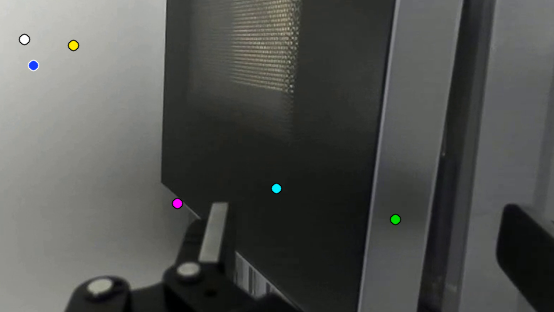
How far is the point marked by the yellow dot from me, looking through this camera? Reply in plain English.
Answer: Maybe 0.331 m.
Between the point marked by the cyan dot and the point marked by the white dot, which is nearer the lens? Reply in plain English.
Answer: That would be the point marked by the cyan dot.
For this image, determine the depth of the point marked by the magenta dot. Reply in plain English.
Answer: Depth: 0.392 m.
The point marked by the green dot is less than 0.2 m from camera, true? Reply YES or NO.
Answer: YES
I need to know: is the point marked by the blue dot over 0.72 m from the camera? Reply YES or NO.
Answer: NO
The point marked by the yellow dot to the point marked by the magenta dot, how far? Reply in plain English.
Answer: Close to 0.142 m.
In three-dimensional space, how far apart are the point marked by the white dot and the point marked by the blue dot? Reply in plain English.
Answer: Roughly 0.017 m in a straight line.
